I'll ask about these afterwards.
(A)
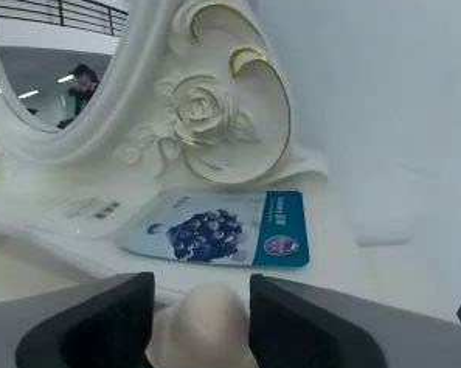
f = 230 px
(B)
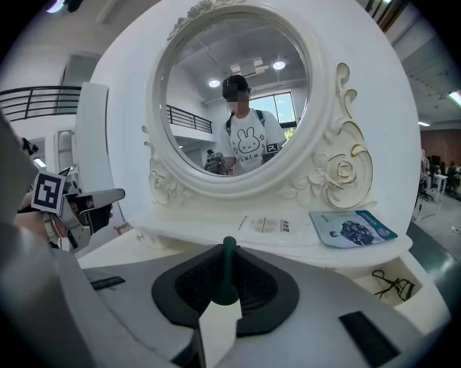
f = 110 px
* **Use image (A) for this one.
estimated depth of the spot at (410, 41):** 7.5 inches
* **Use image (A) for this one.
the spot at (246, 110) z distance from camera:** 8.4 inches
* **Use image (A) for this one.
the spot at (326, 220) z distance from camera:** 7.3 inches
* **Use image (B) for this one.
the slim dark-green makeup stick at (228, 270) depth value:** 3.7 inches
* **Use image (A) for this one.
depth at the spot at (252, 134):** 8.6 inches
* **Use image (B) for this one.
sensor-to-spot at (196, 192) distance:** 12.5 inches
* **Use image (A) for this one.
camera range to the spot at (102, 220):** 8.5 inches
